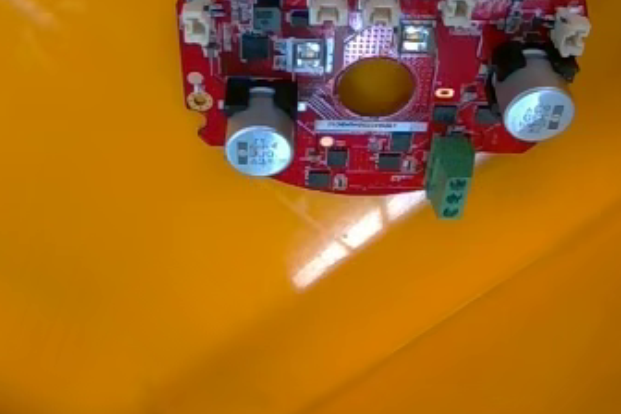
### gripper aperture needed for the silver capacitor at (261, 137) (inches)? Format: JSON
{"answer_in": 0.6}

### What's the depth of the silver capacitor at (261, 137) in this frame (inches)? Format: JSON
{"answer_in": 6.4}

### Determine the length of the silver capacitor at (261, 137). (Unit: inches) Format: JSON
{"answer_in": 0.8}

